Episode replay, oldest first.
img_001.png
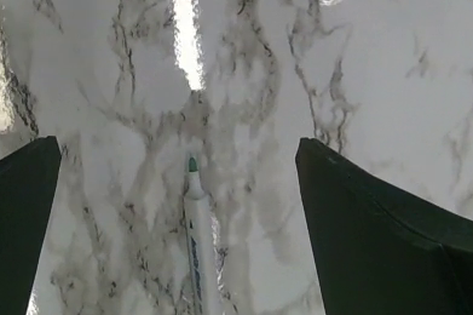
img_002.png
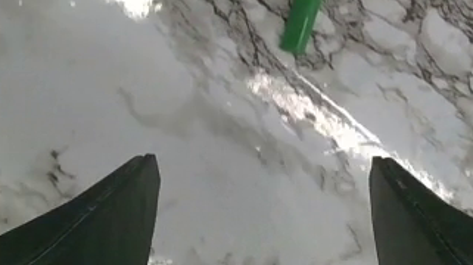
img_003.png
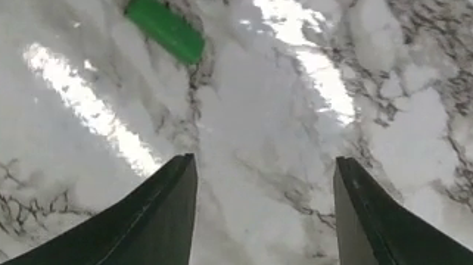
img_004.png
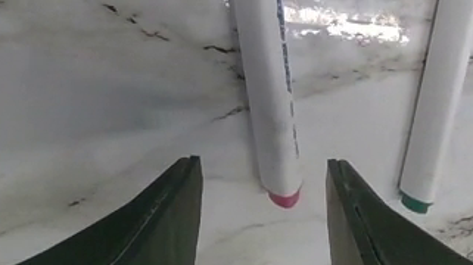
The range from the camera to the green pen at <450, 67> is 181 millimetres.
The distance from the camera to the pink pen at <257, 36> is 159 millimetres.
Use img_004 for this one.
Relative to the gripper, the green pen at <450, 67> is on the right.
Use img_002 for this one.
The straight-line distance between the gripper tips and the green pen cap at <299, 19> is 137 millimetres.
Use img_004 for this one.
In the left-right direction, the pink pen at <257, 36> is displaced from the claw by 2 millimetres to the left.
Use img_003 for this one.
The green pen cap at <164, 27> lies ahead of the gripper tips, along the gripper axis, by 73 millimetres.
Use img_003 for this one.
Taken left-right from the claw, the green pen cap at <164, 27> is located 38 millimetres to the left.
